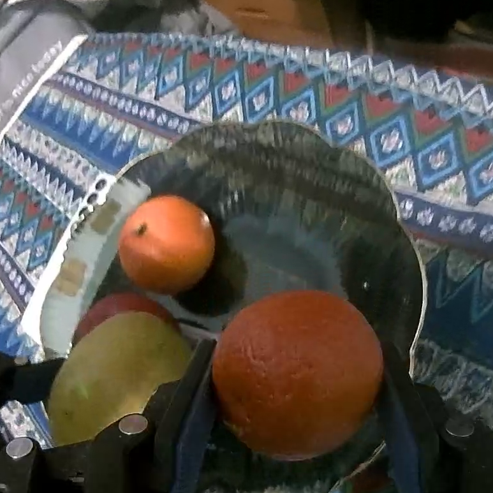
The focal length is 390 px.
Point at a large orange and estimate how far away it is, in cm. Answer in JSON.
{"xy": [300, 360], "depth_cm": 8.9}
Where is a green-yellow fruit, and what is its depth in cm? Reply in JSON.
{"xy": [108, 377], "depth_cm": 12.2}
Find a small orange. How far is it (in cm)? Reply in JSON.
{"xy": [165, 245], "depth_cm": 22.2}
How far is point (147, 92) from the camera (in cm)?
33.5
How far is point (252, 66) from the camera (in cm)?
29.5
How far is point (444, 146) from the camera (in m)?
0.233
